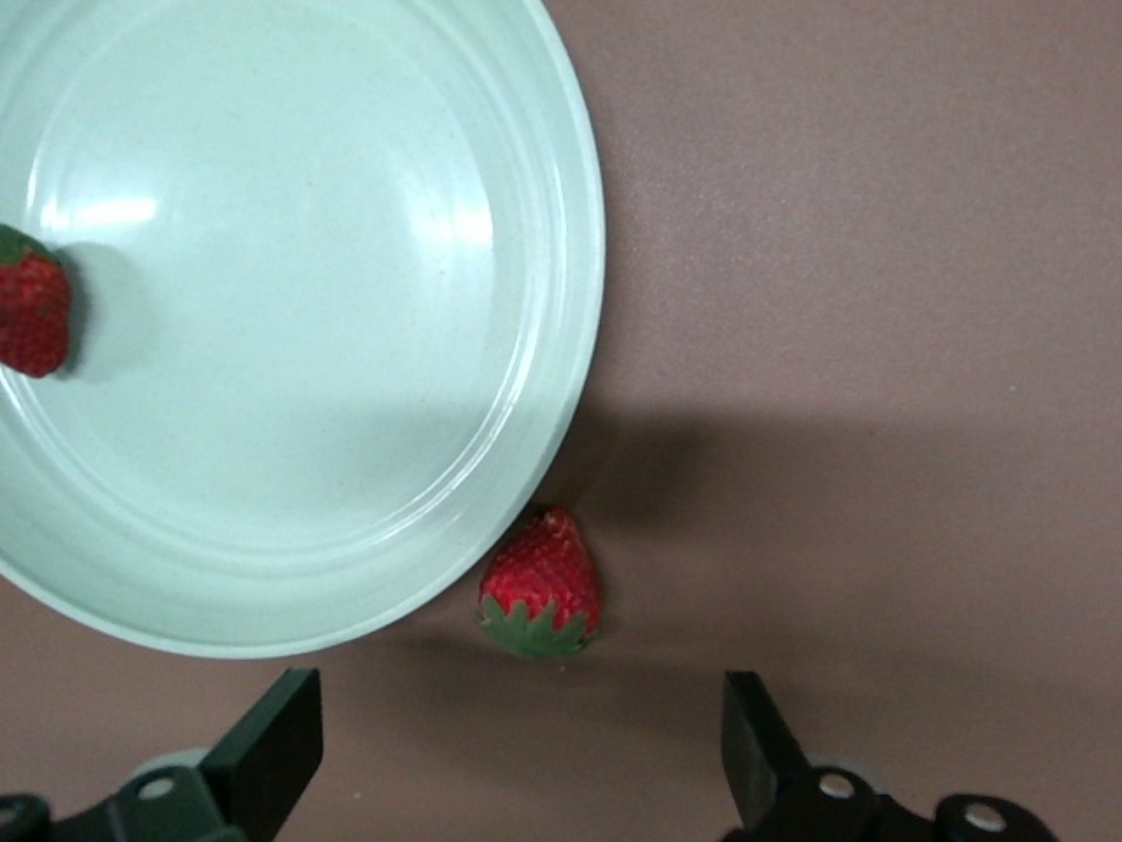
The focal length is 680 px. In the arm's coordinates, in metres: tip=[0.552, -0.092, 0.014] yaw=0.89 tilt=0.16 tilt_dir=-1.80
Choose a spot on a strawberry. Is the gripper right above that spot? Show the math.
Strawberry: pixel (539, 588)
Going straight down, the gripper lands at: (538, 648)
Error right in the picture ≈ 0.004 m
Error up in the picture ≈ 0.024 m
Picture right, in the arm's axes = (cos(yaw), sin(yaw)) = (cos(0.89), sin(0.89)) = (0.629, 0.777)
Picture up, in the arm's axes = (-sin(yaw), cos(yaw)) = (-0.777, 0.629)
Move = error right * picture right + error up * picture up = 0.004 * (0.629, 0.777) + 0.024 * (-0.777, 0.629) = (-0.016, 0.018) m
Target = tip + move = (0.552, -0.092) + (-0.016, 0.018) = (0.536, -0.074) m
Distance to move = sqrt((-0.016)^2 + 0.018^2) = 0.024 m
Lined up (within 0.02 m)? 0.024 >= 0.02, so no
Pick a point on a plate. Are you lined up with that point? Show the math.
Plate: pixel (321, 211)
Going straight down, the gripper lands at: (538, 648)
Error right in the picture ≈ -0.054 m
Error up in the picture ≈ 0.116 m
Picture right, in the arm's axes = (cos(yaw), sin(yaw)) = (cos(0.89), sin(0.89)) = (0.629, 0.777)
Picture up, in the arm's axes = (-sin(yaw), cos(yaw)) = (-0.777, 0.629)
Move = error right * picture right + error up * picture up = -0.054 * (0.629, 0.777) + 0.116 * (-0.777, 0.629) = (-0.124, 0.031) m
Target = tip + move = (0.552, -0.092) + (-0.124, 0.031) = (0.428, -0.061) m
Distance to move = sqrt((-0.124)^2 + 0.031^2) = 0.128 m
Lined up (within 0.02 m)? 0.128 >= 0.02, so no
